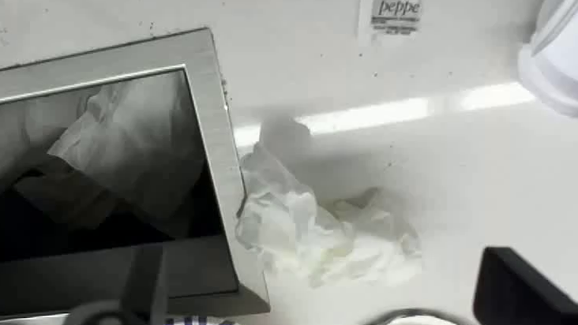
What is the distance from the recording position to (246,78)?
31.2 centimetres

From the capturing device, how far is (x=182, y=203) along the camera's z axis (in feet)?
1.84

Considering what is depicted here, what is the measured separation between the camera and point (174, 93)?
20.03 inches

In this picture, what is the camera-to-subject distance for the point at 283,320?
1.268 feet

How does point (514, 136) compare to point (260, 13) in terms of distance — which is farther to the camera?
point (514, 136)

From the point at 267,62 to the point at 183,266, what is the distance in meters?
0.17

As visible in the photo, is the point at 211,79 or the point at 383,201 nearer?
the point at 211,79

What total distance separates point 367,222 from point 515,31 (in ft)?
0.38

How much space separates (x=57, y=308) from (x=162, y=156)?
0.18 m

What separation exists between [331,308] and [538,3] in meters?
0.21

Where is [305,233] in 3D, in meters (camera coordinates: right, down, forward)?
(0.008, 0.038, 0.310)

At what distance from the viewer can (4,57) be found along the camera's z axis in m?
0.30

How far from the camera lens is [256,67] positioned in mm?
309

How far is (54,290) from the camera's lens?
1.335 ft

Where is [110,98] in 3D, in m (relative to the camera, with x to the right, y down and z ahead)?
(-0.154, -0.055, 0.492)

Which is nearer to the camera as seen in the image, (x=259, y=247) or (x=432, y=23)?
(x=432, y=23)

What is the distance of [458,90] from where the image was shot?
316 millimetres
